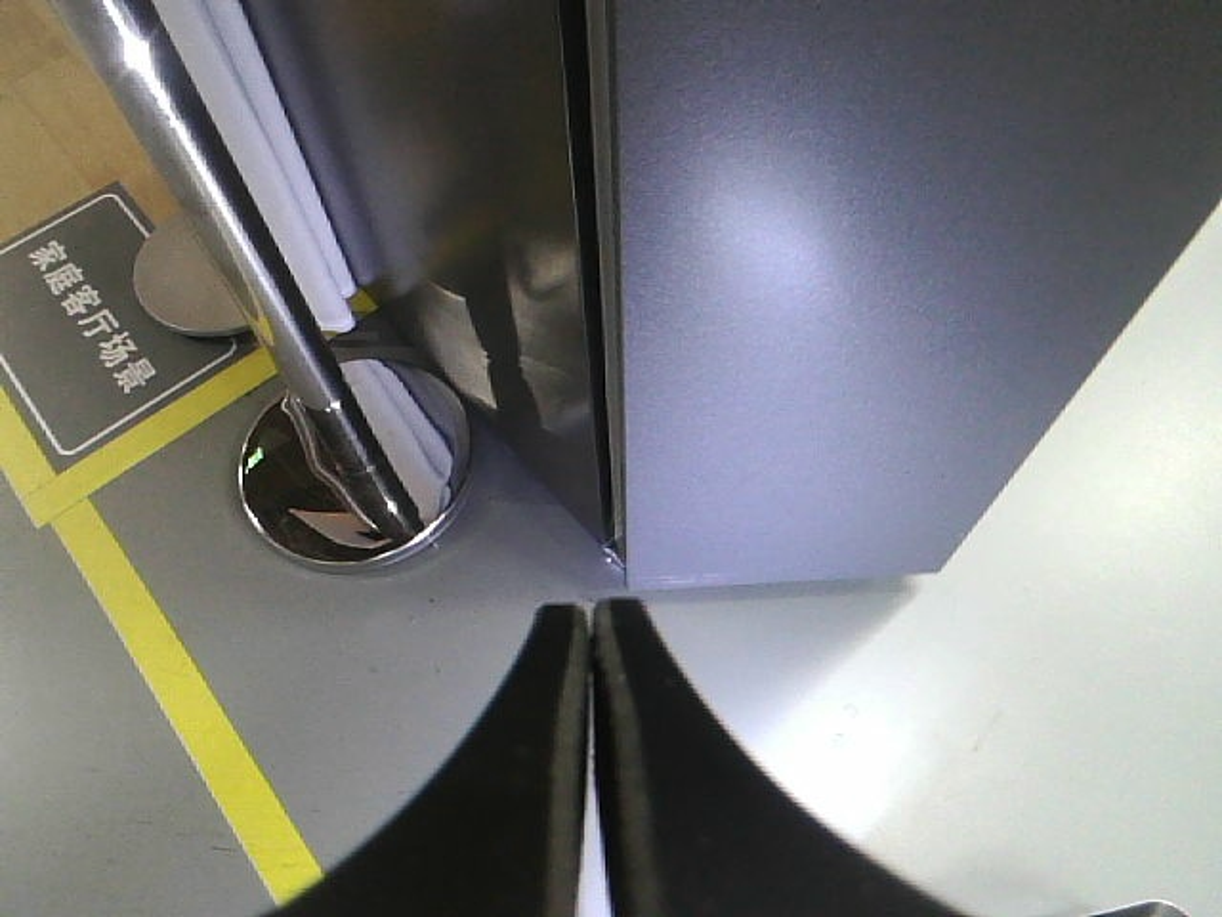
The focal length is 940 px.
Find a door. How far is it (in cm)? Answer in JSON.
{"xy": [860, 289], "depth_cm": 60.7}
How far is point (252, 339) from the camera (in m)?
1.350
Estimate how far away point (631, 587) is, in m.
1.125
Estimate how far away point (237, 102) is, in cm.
96.8
